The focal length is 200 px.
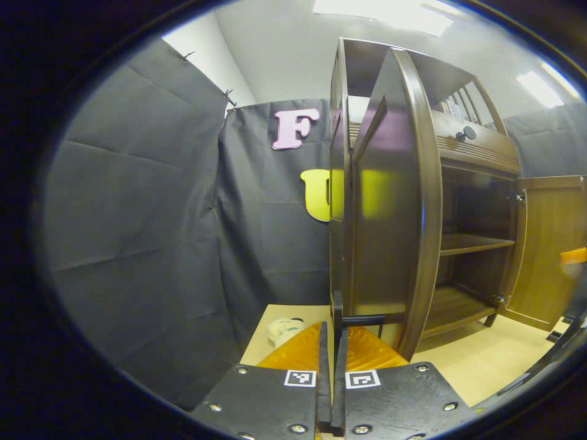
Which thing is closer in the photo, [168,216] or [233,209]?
[168,216]

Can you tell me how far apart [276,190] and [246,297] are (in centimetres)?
75.4

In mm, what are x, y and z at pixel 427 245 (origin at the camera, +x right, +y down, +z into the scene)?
(89, 20, 109)

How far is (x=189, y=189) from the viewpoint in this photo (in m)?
1.001

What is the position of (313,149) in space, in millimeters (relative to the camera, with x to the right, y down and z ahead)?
(118, -519, 1186)

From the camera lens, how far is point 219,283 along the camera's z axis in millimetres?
1044

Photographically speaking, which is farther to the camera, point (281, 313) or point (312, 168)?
point (312, 168)

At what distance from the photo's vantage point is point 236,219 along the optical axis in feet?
3.737

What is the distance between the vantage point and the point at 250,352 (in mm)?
505

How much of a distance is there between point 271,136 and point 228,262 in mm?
977

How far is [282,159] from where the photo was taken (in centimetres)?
121.6

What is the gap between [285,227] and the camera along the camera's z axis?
1123 mm

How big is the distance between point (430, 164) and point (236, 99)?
6.515ft

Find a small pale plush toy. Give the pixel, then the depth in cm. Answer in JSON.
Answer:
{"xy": [282, 330], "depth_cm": 55.2}

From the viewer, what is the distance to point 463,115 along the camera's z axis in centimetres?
51.7

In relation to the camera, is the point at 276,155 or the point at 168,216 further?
the point at 276,155

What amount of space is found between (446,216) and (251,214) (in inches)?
40.78

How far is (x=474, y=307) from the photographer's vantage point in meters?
0.419
